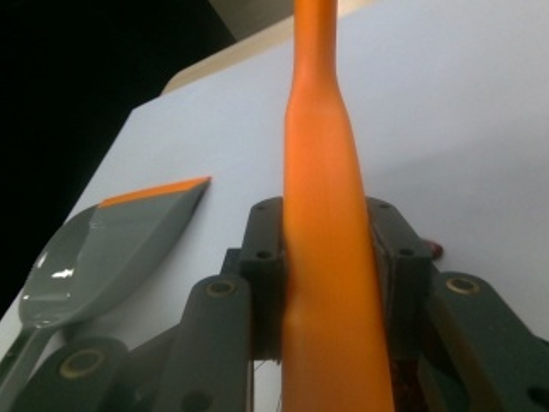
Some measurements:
What depth does the camera see the spot at pixel (530, 175) at?
1: 26 cm
2: 6 cm
3: 16 cm
4: 10 cm

3

Can you see whether the spot at pixel (421, 153) or the spot at pixel (385, 292) is farther from the camera?
1: the spot at pixel (421, 153)
2: the spot at pixel (385, 292)

1

Give the depth of the spot at pixel (144, 299) relative to the camera.
1: 111 cm
2: 222 cm
3: 28 cm
4: 56 cm

3

How far are the spot at pixel (530, 175) and the spot at pixel (421, 153) from each other (centimeters)? Roughly is fine.

6 cm

The spot at pixel (102, 218) or the spot at pixel (460, 292): which one is farther away from the camera?
1: the spot at pixel (102, 218)
2: the spot at pixel (460, 292)

1

please estimate depth for the spot at pixel (280, 256)
1: 1 cm
2: 2 cm
3: 4 cm
4: 8 cm

4

